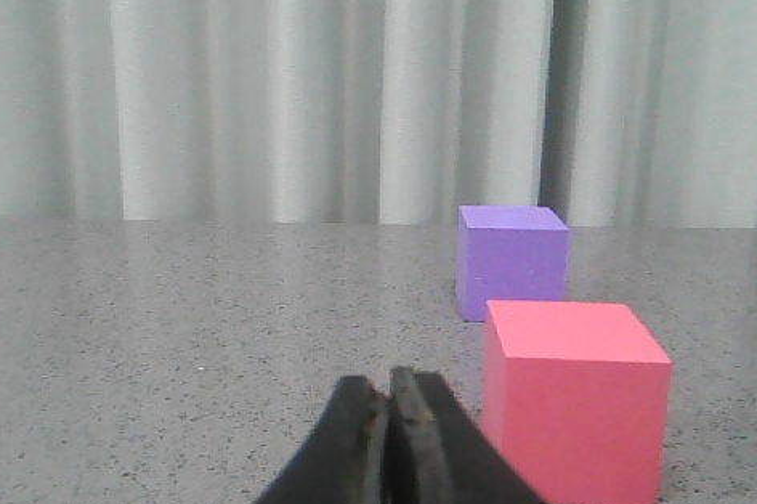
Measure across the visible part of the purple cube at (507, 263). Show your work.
True size ≈ 6.6 cm
Opposite edges: (457, 263), (566, 263)
Apparent size = 566 - 457 = 109 px
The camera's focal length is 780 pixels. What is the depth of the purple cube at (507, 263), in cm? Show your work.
Depth = focal length * true size / apparent size = 780 * 6.6 / 109 = 47.2 cm
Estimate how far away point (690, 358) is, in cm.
43.2
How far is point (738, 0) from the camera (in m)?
0.682
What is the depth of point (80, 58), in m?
0.694
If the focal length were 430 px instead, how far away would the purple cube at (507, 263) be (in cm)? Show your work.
Depth = focal length * true size / apparent size = 430 * 6.6 / 109 = 26.0 cm
